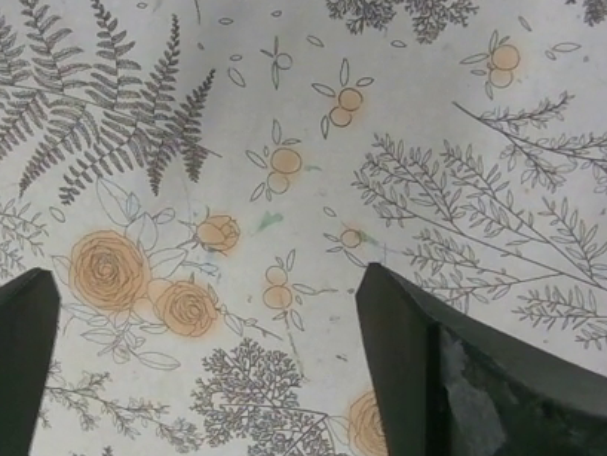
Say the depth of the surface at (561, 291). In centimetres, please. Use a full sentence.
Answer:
Along the camera's viewing axis, the surface at (561, 291) is 28.0 cm out.
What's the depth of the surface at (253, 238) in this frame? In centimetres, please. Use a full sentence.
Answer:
The depth of the surface at (253, 238) is 28.5 cm.
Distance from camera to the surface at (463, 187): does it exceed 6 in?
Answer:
Yes.
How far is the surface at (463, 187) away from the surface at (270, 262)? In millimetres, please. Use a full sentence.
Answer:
Measured point to point, the surface at (463, 187) and the surface at (270, 262) are 86 mm apart.
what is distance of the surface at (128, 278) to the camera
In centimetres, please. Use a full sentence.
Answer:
The surface at (128, 278) has a depth from the camera of 29.4 cm.
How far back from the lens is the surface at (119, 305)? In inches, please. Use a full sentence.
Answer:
The estimated depth of the surface at (119, 305) from the camera is 11.7 in.
